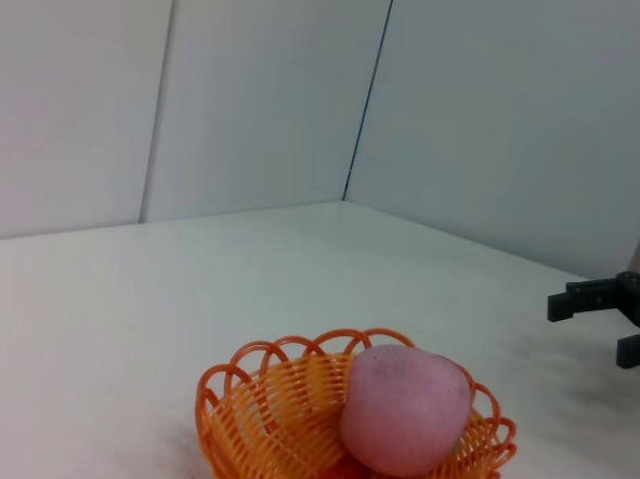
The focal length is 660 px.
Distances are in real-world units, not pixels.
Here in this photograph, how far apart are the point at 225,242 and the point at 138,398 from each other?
27.8 cm

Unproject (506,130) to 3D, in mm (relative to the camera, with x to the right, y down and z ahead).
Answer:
(217, -128, 776)

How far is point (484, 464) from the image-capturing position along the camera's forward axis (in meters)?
0.27

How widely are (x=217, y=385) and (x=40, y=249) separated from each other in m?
0.21

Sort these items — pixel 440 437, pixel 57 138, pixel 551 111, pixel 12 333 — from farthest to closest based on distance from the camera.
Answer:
1. pixel 551 111
2. pixel 57 138
3. pixel 12 333
4. pixel 440 437

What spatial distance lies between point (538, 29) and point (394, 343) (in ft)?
1.54

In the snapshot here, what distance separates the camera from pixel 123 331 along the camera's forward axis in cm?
38.4

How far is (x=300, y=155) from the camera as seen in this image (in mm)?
757

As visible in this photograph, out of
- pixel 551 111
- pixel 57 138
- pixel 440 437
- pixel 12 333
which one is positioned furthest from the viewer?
pixel 551 111

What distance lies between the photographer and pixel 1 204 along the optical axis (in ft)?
1.56

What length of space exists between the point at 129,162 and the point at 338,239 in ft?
0.74

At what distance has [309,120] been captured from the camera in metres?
0.75

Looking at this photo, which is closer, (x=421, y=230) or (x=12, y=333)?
(x=12, y=333)

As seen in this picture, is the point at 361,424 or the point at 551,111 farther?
the point at 551,111

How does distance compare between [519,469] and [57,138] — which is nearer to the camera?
[519,469]

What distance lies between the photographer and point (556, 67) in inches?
29.25

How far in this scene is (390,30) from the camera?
82.1 centimetres

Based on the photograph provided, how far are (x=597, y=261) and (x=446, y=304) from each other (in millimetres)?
290

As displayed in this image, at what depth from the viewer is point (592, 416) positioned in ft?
1.34

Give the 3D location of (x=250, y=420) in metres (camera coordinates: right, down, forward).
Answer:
(-0.029, 0.077, 0.281)

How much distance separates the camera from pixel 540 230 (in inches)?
30.52

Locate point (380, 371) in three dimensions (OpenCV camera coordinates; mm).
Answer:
(25, 55, 277)

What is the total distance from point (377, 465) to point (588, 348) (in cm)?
31.4
